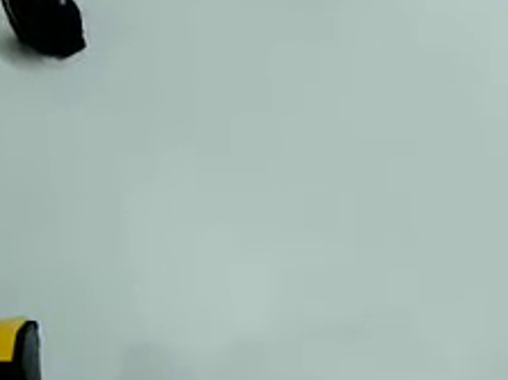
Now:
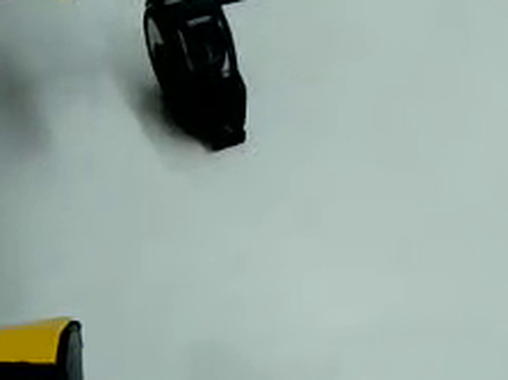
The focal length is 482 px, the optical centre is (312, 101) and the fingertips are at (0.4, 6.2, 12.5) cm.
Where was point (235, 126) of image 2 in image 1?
[77, 36]
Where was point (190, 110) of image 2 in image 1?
[39, 34]
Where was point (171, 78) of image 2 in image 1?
[25, 14]
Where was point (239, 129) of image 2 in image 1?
[81, 38]
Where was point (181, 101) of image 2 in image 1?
[33, 29]
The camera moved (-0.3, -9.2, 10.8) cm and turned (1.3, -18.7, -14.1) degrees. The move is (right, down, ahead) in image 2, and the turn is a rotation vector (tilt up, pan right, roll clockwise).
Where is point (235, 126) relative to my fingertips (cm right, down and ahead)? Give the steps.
In image 1: (77, 36)
Lens distortion: too large to triangulate
Estimated depth ≈ 30.6 cm
Right of the camera = (x − centre x) × depth / focal length = (235 − 312) × 30.6 / 482 = -4.9 cm
Down from the camera = (y − centre y) × depth / focal length = (126 − 101) × 30.6 / 482 = 1.6 cm
From the fingertips = (right, down, depth) − fingertips = (-4.9, 1.6, 30.6) − (0.4, 6.2, 12.5) = (-5.3, -4.6, 18.1) cm
Between the fingers? no
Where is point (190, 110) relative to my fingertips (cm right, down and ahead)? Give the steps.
In image 1: (39, 34)
Lens distortion: too large to triangulate
Estimated depth ≈ 30.3 cm
Right of the camera = (x − centre x) × depth / focal length = (190 − 312) × 30.3 / 482 = -7.7 cm
Down from the camera = (y − centre y) × depth / focal length = (110 − 101) × 30.3 / 482 = 0.6 cm
From the fingertips = (right, down, depth) − fingertips = (-7.7, 0.6, 30.3) − (0.4, 6.2, 12.5) = (-8.1, -5.6, 17.8) cm
Between the fingers? no
